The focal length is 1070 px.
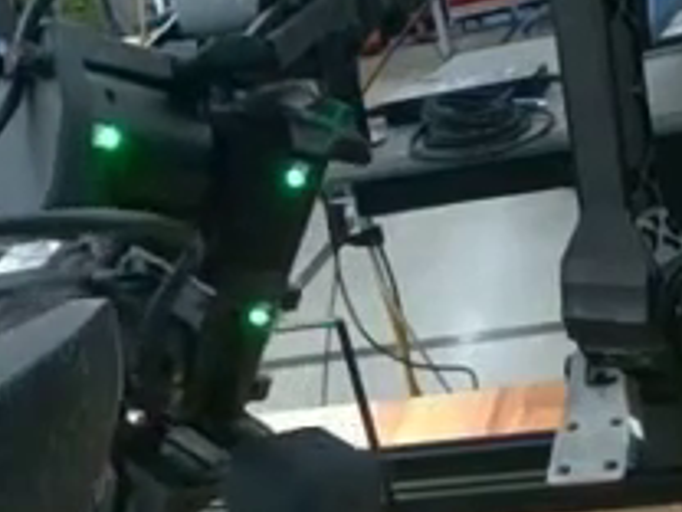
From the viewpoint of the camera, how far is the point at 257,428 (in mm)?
424

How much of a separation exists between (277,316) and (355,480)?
0.072m

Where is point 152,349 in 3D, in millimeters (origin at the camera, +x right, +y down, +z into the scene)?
(-68, 34, 400)

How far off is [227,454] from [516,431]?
39.3 centimetres

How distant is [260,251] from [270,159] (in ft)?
0.120

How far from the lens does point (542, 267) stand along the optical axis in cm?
339.8

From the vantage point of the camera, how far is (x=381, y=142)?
3.819 ft

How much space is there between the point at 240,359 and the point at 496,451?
0.354 metres

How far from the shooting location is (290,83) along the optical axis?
1.337 ft

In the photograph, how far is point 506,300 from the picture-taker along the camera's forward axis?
10.593 feet

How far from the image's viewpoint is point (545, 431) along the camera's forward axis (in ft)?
2.460

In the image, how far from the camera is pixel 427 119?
113.3 cm

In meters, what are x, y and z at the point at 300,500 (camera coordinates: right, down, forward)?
(-0.014, 0.087, 0.395)

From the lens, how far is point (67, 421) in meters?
0.097

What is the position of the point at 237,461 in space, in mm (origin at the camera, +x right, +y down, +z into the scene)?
(-38, 76, 408)

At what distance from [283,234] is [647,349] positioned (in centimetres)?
28.8

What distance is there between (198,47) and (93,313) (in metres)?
0.317

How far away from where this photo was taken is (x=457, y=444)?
2.504 feet
